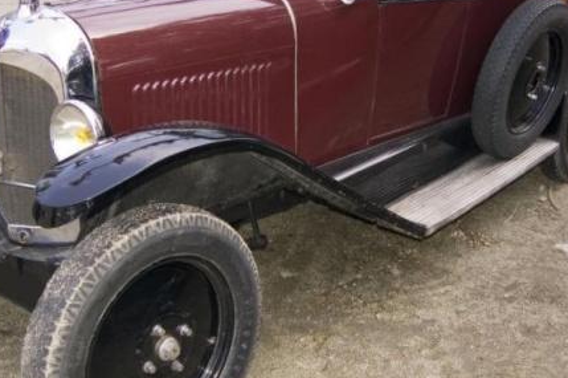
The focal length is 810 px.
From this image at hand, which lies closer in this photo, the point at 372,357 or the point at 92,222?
the point at 92,222

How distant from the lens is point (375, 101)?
3.42 meters

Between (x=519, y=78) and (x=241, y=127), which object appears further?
(x=519, y=78)

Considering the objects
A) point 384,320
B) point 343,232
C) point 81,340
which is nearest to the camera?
point 81,340

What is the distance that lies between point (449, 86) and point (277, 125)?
3.58 feet

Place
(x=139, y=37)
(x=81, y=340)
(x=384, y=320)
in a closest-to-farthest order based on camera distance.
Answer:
(x=81, y=340) < (x=139, y=37) < (x=384, y=320)

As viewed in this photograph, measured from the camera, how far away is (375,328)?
10.5ft

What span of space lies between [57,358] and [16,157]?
889 mm

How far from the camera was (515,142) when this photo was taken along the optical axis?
12.5 feet

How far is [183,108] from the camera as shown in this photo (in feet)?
9.18

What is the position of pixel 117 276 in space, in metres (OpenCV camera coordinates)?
(-0.45, 0.23, 2.21)

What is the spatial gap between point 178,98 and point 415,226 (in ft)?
3.42

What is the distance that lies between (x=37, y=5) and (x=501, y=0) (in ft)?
7.27

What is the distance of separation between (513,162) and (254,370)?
1.71 m

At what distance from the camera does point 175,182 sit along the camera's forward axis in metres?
2.71

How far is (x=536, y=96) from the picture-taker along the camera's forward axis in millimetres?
4029

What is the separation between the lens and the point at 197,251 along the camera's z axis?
238 cm

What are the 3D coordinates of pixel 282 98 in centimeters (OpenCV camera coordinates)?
(0, -34, 306)

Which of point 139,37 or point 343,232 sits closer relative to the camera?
point 139,37

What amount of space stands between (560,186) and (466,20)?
1.38m

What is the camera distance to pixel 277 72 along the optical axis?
9.85 feet

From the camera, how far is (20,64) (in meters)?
2.63

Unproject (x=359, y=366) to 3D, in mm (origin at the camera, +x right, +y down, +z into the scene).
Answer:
(276, 641, 2971)
